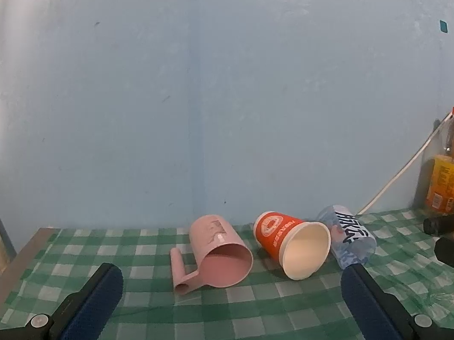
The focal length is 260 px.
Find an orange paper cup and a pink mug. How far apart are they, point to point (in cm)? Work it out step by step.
Orange paper cup: at (297, 243), depth ≈ 35.8 cm
Pink mug: at (223, 257), depth ≈ 35.8 cm
Gap across the image ≈ 10.6 cm
Depth gap = 35.8 - 35.8 = 0.0 cm
Straight-line distance = √(gap across the image² + depth gap²) = √(10.6² + 0.0²) = 10.6 cm
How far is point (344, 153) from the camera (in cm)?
47.7
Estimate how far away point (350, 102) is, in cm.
44.3
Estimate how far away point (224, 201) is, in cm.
48.0
